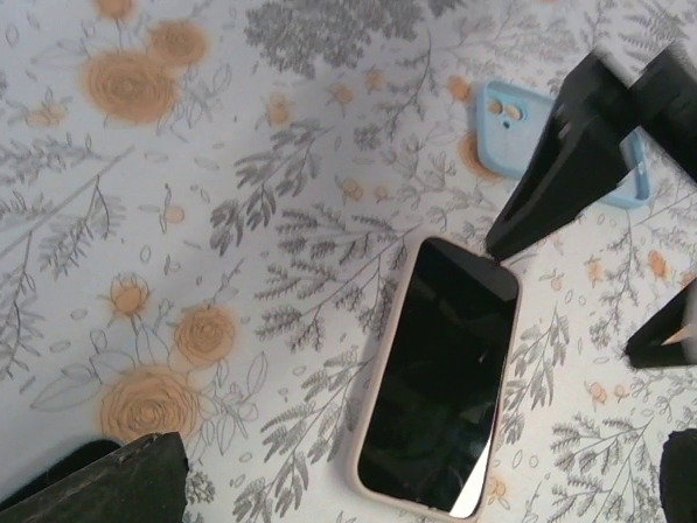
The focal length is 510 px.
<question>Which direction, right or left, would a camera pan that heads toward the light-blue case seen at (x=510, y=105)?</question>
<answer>Right</answer>
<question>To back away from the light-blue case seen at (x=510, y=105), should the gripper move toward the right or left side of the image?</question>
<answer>Left</answer>
